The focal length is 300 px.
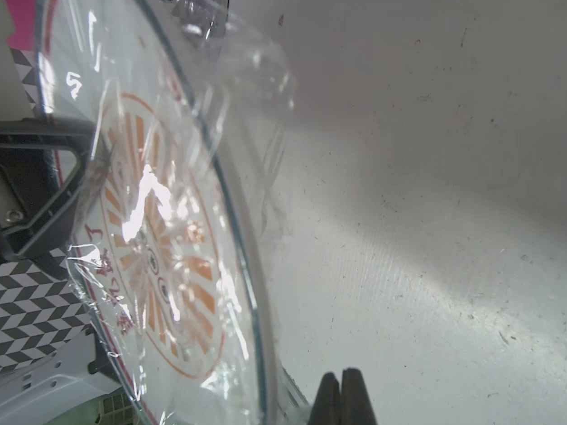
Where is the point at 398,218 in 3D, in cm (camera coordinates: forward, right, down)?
(18.6, 7.3, 0.4)

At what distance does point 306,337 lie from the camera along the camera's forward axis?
0.266 metres

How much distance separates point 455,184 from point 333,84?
0.378ft

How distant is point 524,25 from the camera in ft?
0.416

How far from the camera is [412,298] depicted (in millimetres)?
180

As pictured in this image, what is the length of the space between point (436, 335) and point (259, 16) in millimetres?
304

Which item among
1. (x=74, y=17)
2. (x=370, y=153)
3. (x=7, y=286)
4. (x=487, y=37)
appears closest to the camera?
(x=74, y=17)

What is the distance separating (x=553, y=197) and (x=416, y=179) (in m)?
0.066

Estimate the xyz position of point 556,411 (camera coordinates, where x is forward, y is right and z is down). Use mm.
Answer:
(126, 122, 83)

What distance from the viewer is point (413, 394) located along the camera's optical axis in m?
0.183

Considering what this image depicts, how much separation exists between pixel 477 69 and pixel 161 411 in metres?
0.228

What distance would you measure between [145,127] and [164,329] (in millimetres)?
88

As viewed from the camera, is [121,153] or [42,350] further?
[42,350]

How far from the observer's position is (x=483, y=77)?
14.2cm

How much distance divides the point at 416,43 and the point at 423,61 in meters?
0.012

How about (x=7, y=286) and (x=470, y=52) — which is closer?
(x=470, y=52)

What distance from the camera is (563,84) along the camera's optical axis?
117 mm

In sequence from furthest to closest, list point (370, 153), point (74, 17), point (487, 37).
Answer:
1. point (370, 153)
2. point (487, 37)
3. point (74, 17)

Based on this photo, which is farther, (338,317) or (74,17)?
(338,317)

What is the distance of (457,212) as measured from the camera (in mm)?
156

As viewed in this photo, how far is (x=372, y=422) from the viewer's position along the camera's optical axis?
2.71 inches

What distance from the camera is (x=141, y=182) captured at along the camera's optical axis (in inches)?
4.76

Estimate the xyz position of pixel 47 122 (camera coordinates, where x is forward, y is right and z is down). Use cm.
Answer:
(16.1, -11.5, -4.1)
